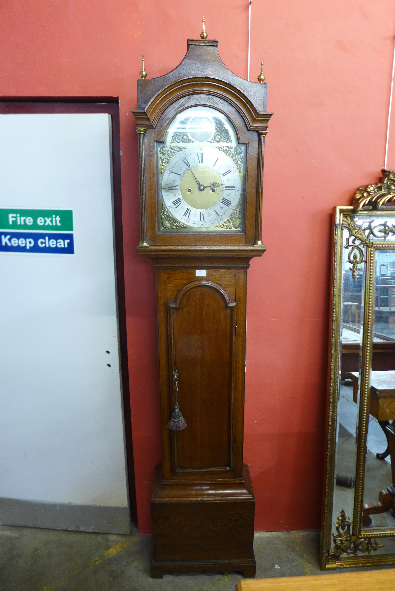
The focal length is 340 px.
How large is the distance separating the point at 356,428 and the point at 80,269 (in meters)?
1.56

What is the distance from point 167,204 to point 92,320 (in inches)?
29.7

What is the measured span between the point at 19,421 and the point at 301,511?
160 cm

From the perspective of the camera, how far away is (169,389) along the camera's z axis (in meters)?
1.50

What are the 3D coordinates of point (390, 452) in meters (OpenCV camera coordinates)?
(0.95, 0.77, 1.67)

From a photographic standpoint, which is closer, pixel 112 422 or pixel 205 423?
pixel 205 423

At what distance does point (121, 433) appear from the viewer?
182 cm

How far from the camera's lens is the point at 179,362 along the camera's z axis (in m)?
1.48

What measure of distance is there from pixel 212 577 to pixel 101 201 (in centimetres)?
187

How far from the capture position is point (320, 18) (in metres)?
1.49

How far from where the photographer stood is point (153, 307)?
1665mm

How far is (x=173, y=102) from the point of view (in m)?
1.28

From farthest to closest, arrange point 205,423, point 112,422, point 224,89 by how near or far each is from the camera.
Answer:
1. point 112,422
2. point 205,423
3. point 224,89

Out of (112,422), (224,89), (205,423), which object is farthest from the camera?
(112,422)

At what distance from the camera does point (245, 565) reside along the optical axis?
160 cm

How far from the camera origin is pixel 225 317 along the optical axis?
1.44m

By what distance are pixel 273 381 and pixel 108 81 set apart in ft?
5.29

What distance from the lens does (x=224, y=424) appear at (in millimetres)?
1529

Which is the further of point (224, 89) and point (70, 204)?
point (70, 204)

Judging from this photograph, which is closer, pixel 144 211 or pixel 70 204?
pixel 144 211

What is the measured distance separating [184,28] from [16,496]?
252 cm

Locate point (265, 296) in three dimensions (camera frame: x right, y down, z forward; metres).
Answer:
(0.33, 0.00, 1.67)

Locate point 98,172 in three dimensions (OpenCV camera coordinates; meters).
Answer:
(-0.47, -0.58, 1.62)
